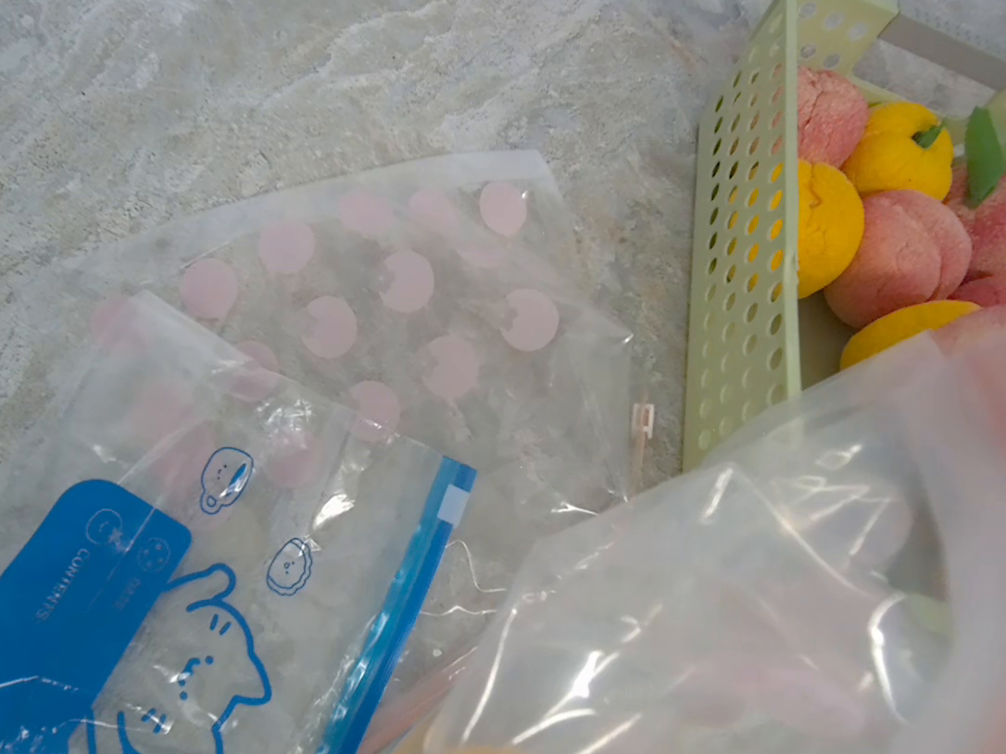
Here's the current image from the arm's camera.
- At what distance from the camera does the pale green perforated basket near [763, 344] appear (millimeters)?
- about 256 millimeters
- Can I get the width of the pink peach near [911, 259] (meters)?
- about 0.052 meters
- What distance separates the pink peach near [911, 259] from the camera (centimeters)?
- about 31.0 centimeters
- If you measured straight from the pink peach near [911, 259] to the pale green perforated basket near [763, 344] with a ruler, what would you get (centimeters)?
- about 12.6 centimeters
